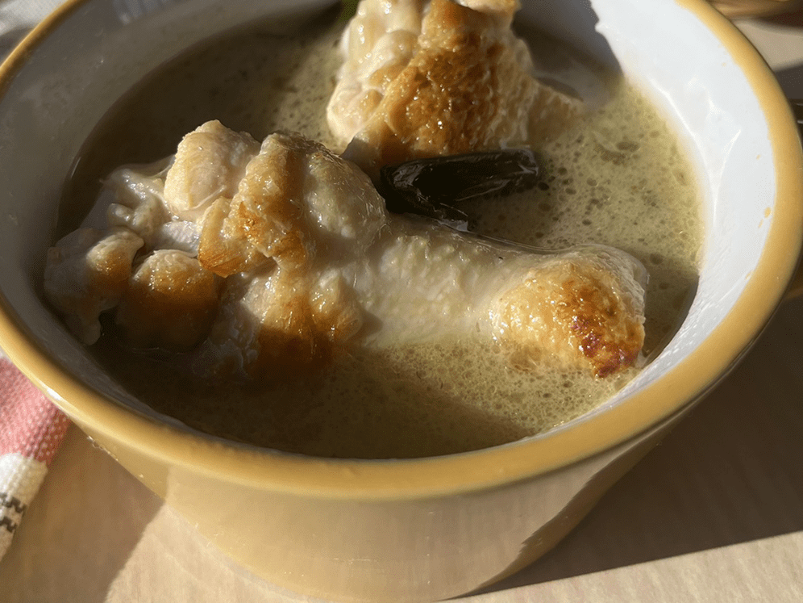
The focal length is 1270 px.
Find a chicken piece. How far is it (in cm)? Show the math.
Position in the image: (339, 274)
Endpoints: (60, 244), (641, 306)
Size in pixels = sqrt((641 - 60)**2 + (306 - 244)**2) = 584 px
True size ~ 11.2 cm
Depth = focal length * true size / size in pixels = 1270 * 11.2 / 584 = 24.4 cm
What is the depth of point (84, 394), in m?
0.212
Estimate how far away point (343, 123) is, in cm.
28.3
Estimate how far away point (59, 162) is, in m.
0.281
